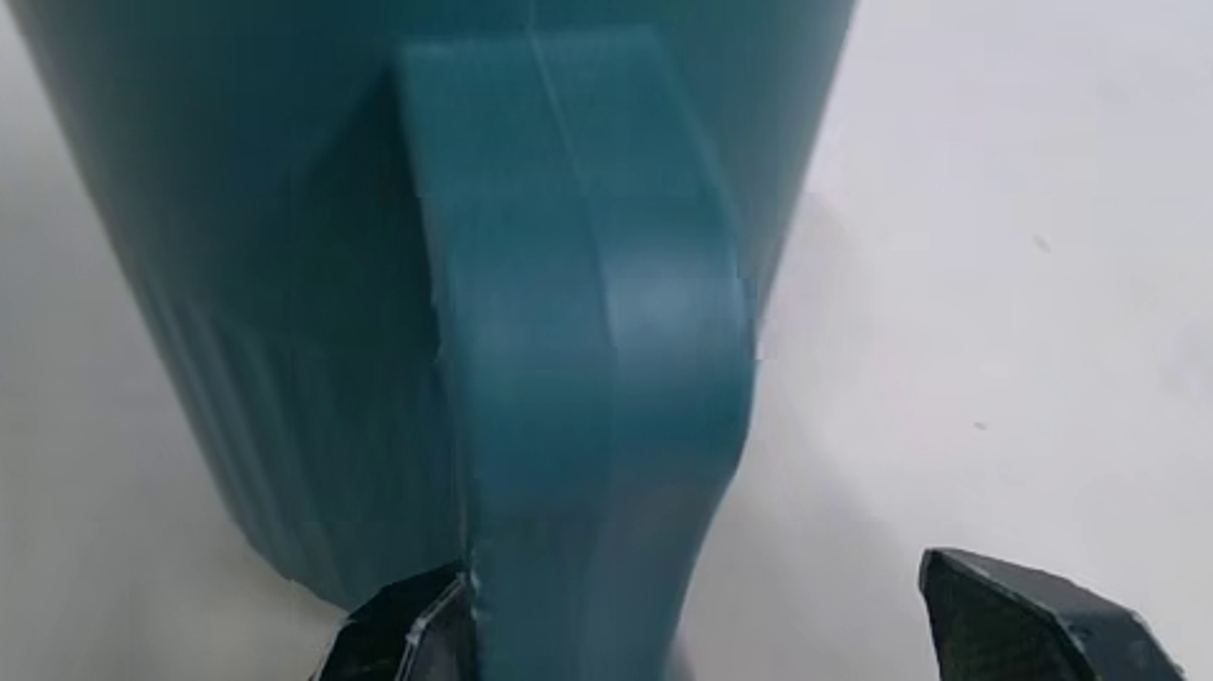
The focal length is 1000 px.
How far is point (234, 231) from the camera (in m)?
0.081
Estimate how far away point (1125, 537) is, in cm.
14.1
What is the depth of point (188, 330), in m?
0.096
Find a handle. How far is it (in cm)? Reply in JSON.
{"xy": [578, 381], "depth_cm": 6.1}
